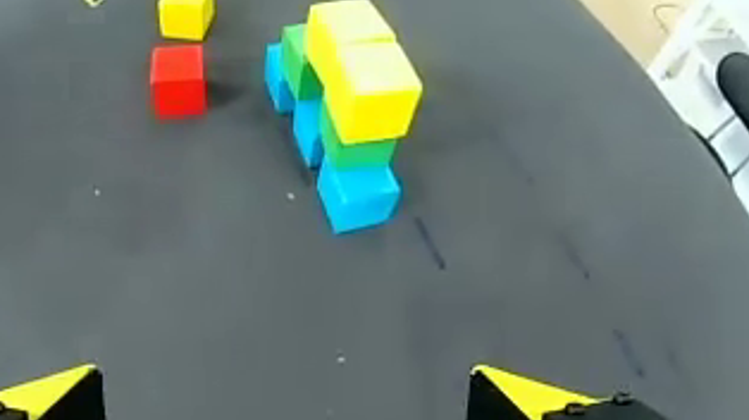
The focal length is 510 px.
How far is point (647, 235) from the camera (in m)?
0.27
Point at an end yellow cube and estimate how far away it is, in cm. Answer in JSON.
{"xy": [344, 22], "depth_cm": 21.2}
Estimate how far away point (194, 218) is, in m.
0.25
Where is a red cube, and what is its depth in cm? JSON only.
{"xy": [180, 94], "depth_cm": 27.5}
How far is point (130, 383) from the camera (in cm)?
20.4
